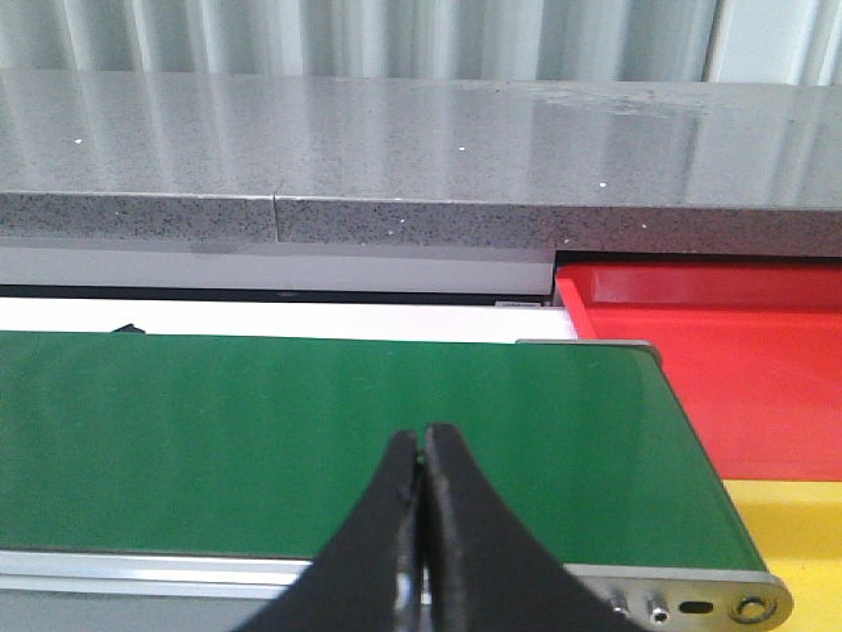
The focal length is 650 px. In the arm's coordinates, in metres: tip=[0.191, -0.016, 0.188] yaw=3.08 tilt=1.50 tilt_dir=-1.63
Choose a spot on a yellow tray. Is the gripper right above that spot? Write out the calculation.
Yellow tray: pixel (793, 519)
Where the gripper would land: below the picture
Gap right in the picture: about 0.178 m
Gap up in the picture: about 0.148 m
Picture right, in the arm's axes = (cos(yaw), sin(yaw)) = (cos(3.08), sin(3.08)) = (-0.998, 0.062)
Picture up, in the arm's axes = (-sin(yaw), cos(yaw)) = (-0.062, -0.998)
Move = gap right * picture right + gap up * picture up = 0.178 * (-0.998, 0.062) + 0.148 * (-0.062, -0.998) = (-0.187, -0.137) m
Goal = tip + move = (0.191, -0.016) + (-0.187, -0.137) = (0.004, -0.153) m
Length of the move = sqrt((-0.187)^2 + (-0.137)^2) = 0.232 m
Lined up (within 0.02 m)? 0.232 >= 0.02, so no
